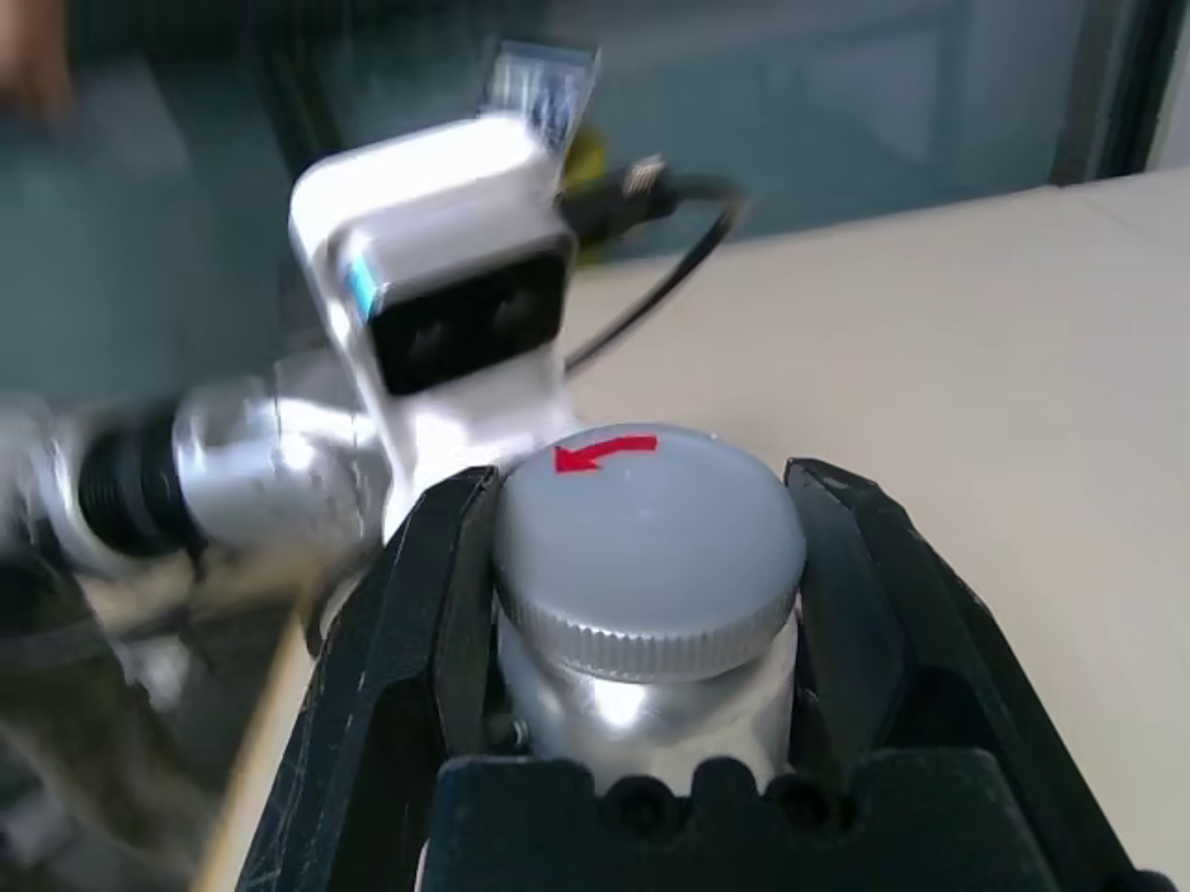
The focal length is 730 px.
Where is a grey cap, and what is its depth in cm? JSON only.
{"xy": [651, 537], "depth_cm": 10.9}
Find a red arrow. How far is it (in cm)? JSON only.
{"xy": [597, 450], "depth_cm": 12.7}
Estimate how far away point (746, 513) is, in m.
0.113
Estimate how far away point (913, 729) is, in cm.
8.0
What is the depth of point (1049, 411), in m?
0.400
